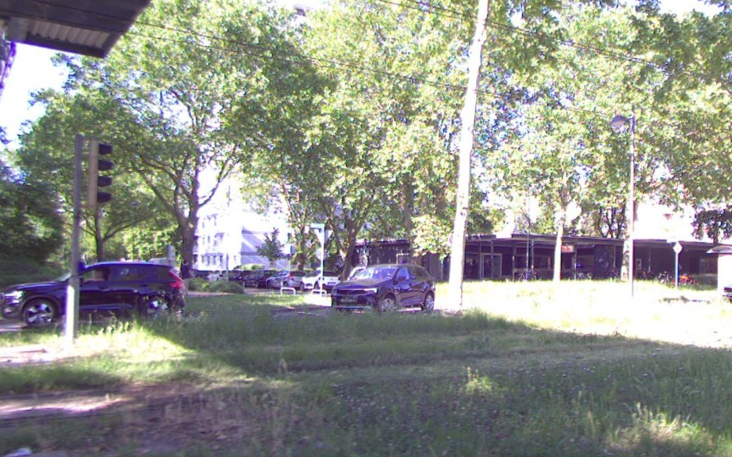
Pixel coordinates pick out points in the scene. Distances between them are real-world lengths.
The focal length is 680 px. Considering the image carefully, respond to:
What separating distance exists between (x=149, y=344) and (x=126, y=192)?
6298cm

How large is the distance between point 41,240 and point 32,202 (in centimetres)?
303

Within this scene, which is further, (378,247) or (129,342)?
(378,247)

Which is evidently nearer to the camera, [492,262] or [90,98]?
[90,98]

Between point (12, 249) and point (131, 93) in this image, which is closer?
point (12, 249)

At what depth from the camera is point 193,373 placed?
8308 mm

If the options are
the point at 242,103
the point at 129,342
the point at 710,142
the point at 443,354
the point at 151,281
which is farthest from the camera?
the point at 242,103

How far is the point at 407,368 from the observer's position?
8596 millimetres

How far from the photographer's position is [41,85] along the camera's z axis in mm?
47489

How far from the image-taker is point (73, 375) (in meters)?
8.18

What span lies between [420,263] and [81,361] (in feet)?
168

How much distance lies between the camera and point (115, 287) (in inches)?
718

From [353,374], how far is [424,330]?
18.5 feet

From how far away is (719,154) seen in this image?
41.0m

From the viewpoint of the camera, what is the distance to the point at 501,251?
65338mm

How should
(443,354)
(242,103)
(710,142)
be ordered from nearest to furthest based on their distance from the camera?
(443,354) < (710,142) < (242,103)

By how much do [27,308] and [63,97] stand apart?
29739mm

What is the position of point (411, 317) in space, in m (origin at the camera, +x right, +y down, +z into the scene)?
(0.98, 1.82, 14.31)

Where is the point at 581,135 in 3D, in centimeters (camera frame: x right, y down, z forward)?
(1459, -602, 4496)

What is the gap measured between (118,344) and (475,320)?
23.6 feet

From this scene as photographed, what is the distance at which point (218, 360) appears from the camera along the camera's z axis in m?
8.95

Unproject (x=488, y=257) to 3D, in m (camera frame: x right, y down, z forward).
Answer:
(11.71, 2.68, 64.00)

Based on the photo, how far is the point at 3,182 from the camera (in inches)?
1678
